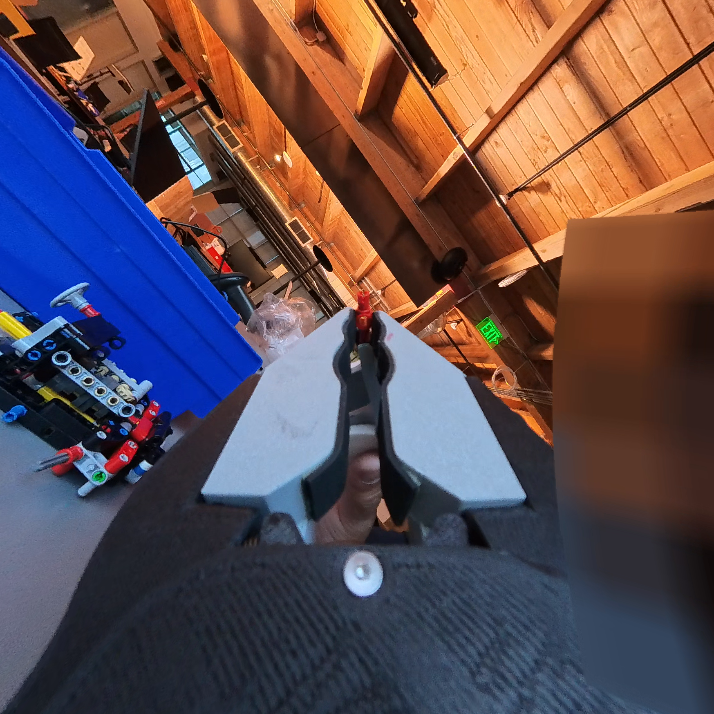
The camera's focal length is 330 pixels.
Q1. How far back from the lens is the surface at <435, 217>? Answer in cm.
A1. 417.1 centimeters.

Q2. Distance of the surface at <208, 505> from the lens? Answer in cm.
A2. Maybe 6.5 centimeters.

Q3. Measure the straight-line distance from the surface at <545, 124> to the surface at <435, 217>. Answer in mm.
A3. approx 1700 millimeters

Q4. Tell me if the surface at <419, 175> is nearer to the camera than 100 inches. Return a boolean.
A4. False

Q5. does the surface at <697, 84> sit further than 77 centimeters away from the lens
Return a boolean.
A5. True

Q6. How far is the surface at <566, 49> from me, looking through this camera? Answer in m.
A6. Around 2.101 meters.

